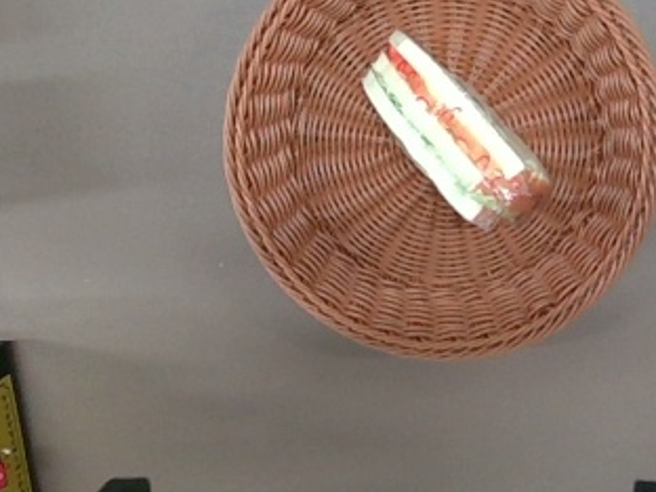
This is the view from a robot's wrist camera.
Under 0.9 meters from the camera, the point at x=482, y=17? yep
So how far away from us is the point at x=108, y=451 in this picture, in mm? It's roughly 691 millimeters from the lens.
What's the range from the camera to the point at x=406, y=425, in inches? It's about 25.4 inches away.
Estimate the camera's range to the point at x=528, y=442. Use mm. 633 millimeters from the camera.
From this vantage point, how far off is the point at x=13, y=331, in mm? Approximately 678 millimeters.
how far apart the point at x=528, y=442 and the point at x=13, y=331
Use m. My estimate is 0.411 meters.
